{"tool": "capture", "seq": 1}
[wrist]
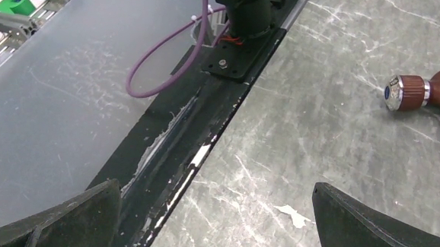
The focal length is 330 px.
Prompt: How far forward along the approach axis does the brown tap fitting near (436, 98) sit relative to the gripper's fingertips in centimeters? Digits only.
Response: 17.8

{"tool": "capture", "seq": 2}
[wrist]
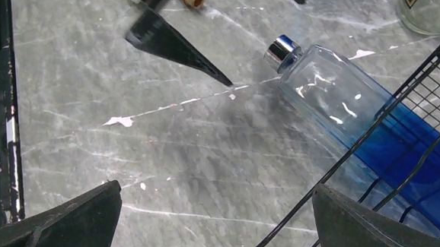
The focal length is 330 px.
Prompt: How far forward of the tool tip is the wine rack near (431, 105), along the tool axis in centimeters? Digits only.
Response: 19.3

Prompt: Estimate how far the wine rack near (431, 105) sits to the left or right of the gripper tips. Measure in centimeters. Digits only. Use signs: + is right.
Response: 23.3

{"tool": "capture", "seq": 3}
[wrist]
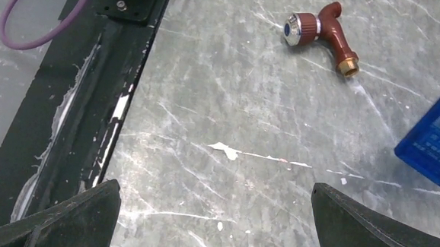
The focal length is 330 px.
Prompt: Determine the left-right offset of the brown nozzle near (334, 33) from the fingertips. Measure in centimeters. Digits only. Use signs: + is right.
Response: 13.4

